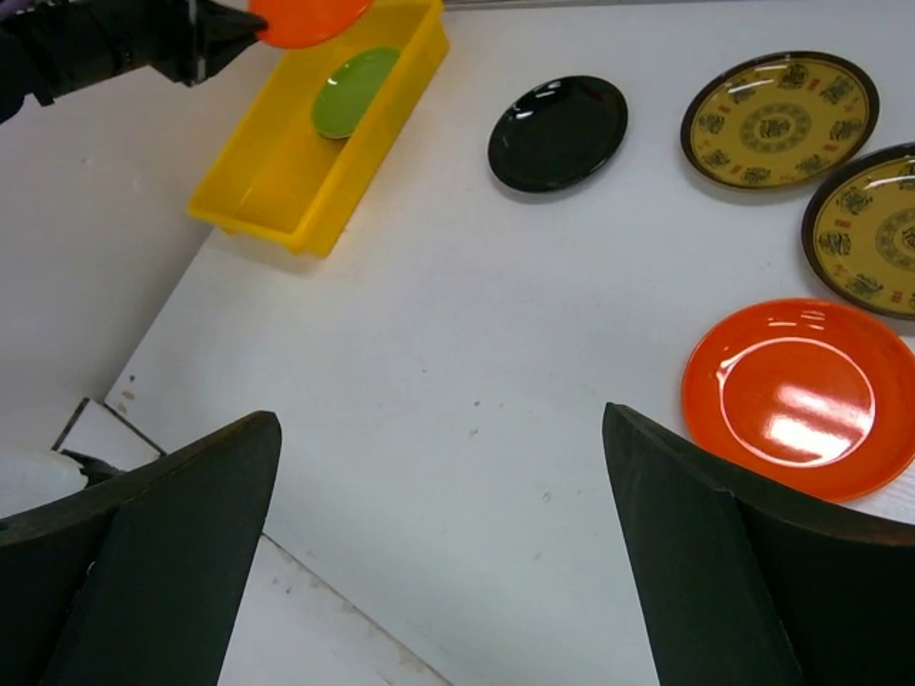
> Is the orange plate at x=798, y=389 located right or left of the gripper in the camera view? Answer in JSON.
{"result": "right"}
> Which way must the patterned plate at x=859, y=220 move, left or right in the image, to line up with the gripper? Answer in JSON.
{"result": "left"}
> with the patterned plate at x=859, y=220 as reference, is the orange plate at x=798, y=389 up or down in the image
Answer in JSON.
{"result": "down"}
